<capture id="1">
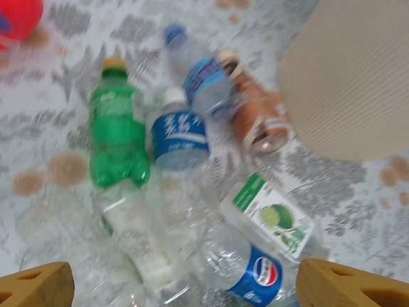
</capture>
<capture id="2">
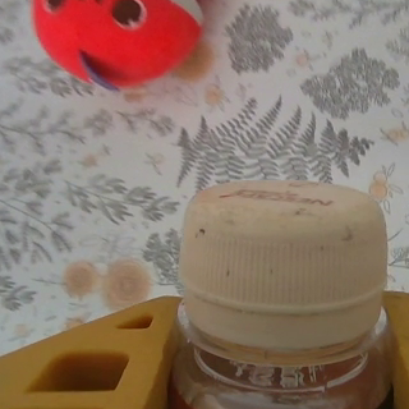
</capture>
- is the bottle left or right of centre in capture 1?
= left
